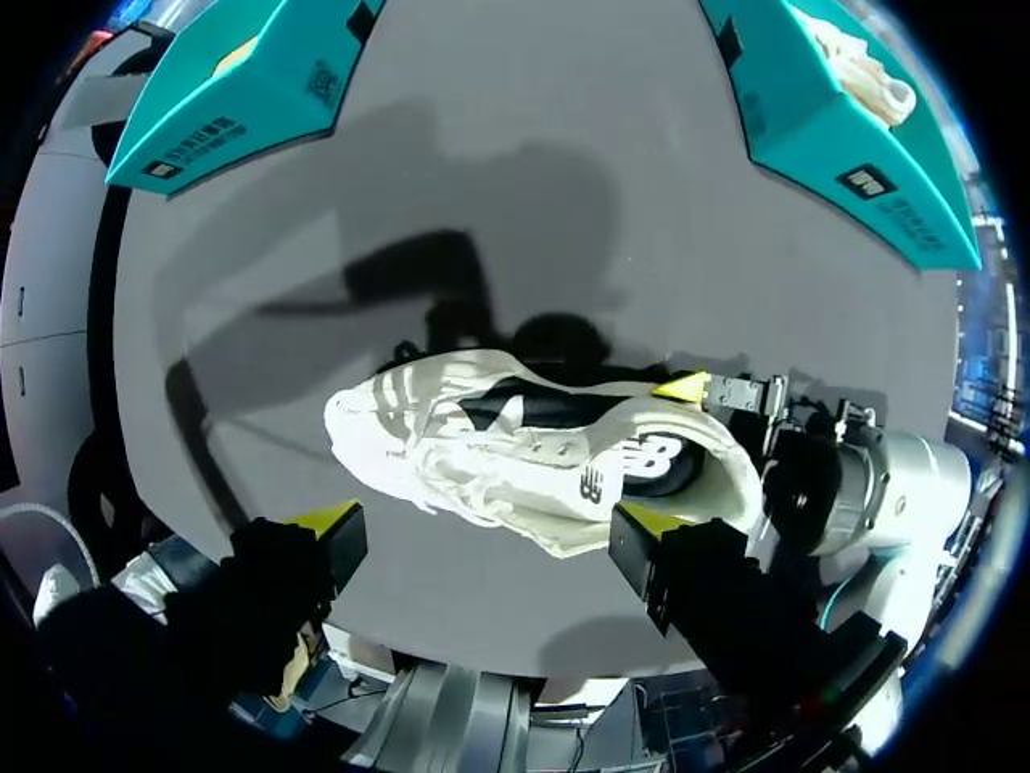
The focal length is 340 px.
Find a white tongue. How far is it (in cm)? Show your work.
Pixel: (585, 491)
Opposite edges: (502, 484), (622, 484)
Size in the image = 622 - 502 = 120 px
Actual size ≈ 6.4 cm
Depth = focal length × actual size / size in the image = 340 × 6.4 / 120 = 18.1 cm
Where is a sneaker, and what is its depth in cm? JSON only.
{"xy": [462, 434], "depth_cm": 19.0}
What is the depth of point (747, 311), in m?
0.225
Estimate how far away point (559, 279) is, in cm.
24.2
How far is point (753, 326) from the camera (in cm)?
22.6
